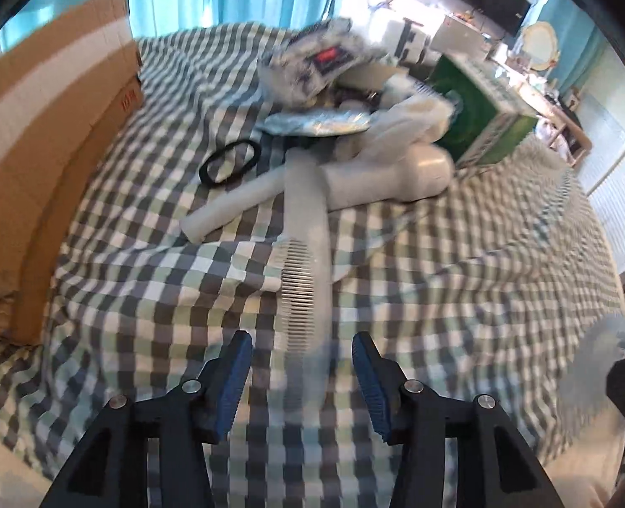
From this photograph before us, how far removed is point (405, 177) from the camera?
161 millimetres

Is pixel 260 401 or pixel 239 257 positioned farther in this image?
pixel 239 257

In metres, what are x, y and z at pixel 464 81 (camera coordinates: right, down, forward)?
(0.121, -0.138, 0.144)

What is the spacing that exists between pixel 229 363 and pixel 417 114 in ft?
0.518

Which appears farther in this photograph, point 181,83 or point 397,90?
point 181,83

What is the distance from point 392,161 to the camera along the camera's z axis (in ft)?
0.510

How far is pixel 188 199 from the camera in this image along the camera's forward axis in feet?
0.513

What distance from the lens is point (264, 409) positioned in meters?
0.108

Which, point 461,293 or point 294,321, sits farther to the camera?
point 461,293

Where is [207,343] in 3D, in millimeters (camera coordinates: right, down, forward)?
(-51, 44, 115)

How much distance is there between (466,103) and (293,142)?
14.6 cm

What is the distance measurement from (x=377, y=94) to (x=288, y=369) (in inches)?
9.33

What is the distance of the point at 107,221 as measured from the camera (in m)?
0.140

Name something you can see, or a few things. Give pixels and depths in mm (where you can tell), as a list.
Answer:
- black hair tie (229, 161)
- green box (479, 111): 145 mm
- white hair dryer (395, 178): 161 mm
- white tube (236, 203): 155 mm
- checked cloth (458, 287): 153 mm
- white comb (307, 270): 137 mm

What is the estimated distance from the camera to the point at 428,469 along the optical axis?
40 millimetres

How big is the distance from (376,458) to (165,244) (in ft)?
0.568

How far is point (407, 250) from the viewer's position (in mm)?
166

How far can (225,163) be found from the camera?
0.170 metres
